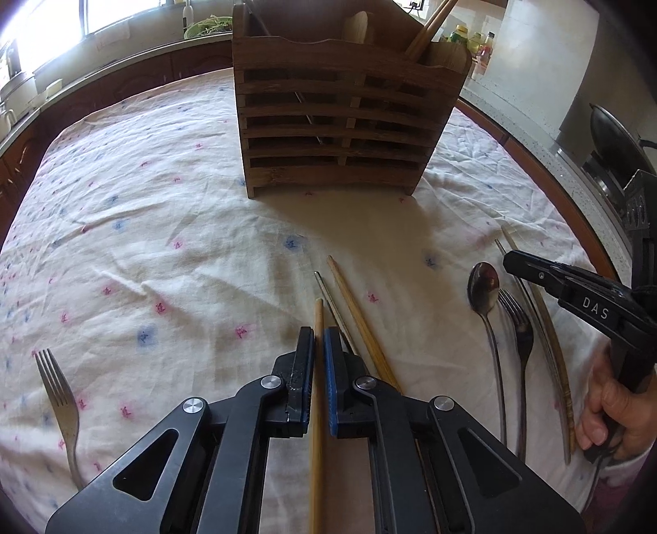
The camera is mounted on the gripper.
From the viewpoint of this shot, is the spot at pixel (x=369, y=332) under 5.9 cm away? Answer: No
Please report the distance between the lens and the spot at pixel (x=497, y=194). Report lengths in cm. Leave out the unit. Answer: 23.3
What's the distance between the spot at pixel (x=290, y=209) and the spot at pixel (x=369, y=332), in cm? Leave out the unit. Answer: 9.9
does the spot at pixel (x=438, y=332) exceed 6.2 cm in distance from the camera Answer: Yes
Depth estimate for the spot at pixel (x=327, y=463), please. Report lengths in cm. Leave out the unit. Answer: 9.5
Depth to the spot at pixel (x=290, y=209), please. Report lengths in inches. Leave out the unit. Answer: 6.9
